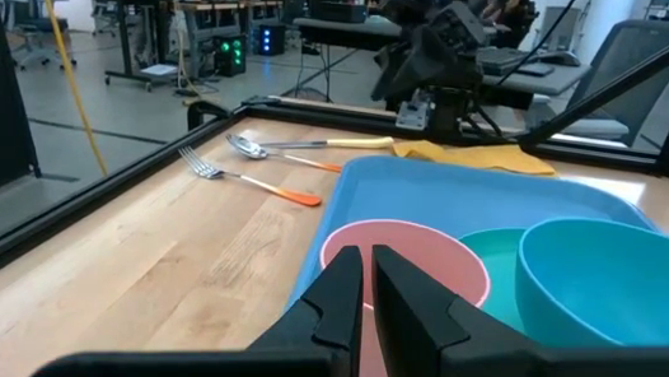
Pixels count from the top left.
Are the camera and pixel [323, 204] separated by more than 30 cm? Answer: Yes.
I'd like the distance from the camera to pixel [116, 269]. Use cm. Answer: 35.4 cm.
Give the depth of pixel [263, 131] relative to the camera. Use cm. Answer: 69.6 cm.
what is distance of pixel [168, 117] to the camera
Use cm. Answer: 285.2 cm.
Range to pixel [83, 347]? Use cm. Answer: 28.1 cm.
